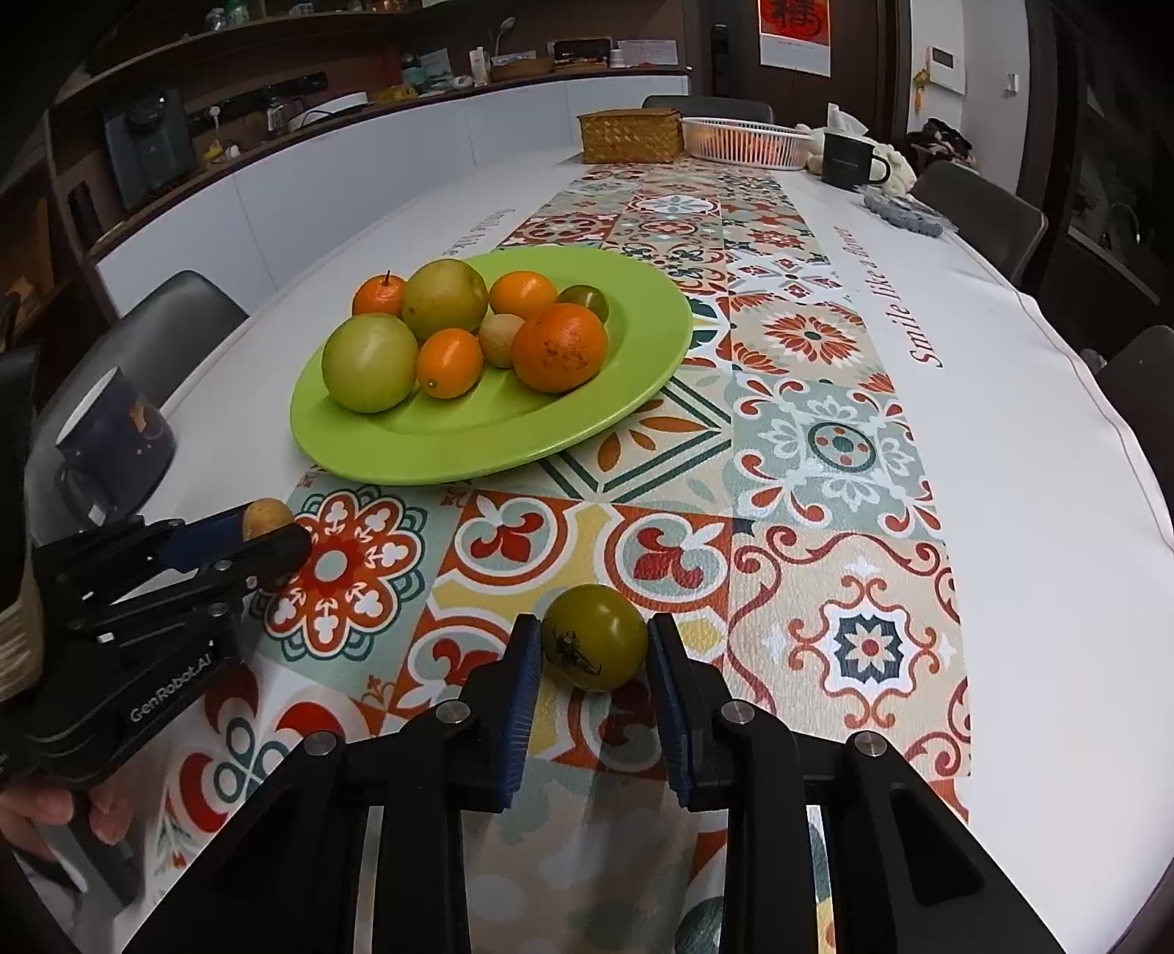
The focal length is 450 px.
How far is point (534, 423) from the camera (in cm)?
17.5
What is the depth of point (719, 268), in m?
0.290
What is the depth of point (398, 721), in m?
0.121
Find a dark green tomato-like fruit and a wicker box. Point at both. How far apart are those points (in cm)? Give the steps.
Dark green tomato-like fruit: pixel (596, 637), depth: about 10.7 cm
Wicker box: pixel (632, 136), depth: about 56.3 cm
Gap in the image plane: about 64.5 cm
Depth gap = 56.3 - 10.7 = 45.6 cm
Distance = sqrt(gap in the image plane^2 + depth gap^2) = sqrt(64.5^2 + 45.6^2) = 79.0 cm
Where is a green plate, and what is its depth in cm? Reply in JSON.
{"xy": [456, 448], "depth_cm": 16.9}
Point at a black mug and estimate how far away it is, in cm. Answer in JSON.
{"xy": [852, 158], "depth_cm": 47.0}
